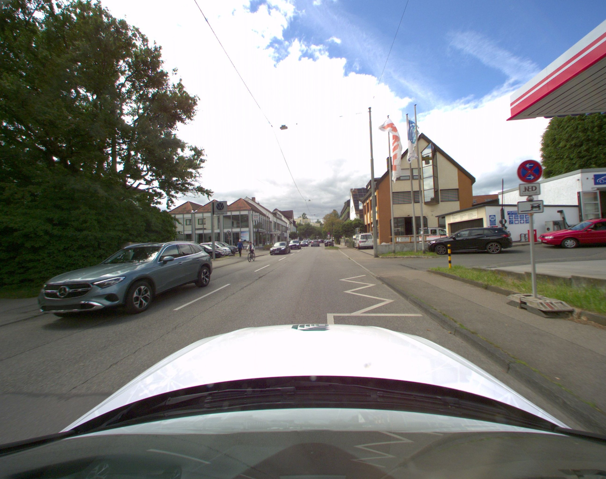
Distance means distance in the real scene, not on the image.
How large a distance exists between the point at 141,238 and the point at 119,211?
151cm

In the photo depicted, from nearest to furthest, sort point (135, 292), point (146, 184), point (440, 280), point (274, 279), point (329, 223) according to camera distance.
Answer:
point (135, 292) < point (440, 280) < point (274, 279) < point (146, 184) < point (329, 223)

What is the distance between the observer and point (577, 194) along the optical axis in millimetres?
15867

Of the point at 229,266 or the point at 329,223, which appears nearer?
the point at 229,266

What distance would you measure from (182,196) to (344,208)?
5868cm

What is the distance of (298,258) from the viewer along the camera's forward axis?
18539 mm

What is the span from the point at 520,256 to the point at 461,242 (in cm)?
312

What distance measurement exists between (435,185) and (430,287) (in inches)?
951

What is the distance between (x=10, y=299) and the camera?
22.7 feet

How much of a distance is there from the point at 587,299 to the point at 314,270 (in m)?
8.55

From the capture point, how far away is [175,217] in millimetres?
13604

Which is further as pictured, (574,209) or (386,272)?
(574,209)

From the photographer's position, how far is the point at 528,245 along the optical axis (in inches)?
566

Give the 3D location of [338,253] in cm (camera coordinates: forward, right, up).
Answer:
(2351, 321, -161)

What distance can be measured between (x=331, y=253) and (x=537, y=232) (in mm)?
15578

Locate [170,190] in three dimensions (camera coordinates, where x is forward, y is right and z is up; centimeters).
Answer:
(1316, -792, 273)

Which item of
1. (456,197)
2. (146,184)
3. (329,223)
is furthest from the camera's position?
(329,223)

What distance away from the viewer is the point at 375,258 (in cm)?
1581

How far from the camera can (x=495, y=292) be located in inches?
208

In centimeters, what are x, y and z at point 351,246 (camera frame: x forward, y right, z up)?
(3405, 672, -127)

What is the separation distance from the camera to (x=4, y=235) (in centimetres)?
732

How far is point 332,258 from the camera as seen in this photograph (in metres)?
18.4

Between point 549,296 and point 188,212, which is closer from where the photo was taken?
point 549,296
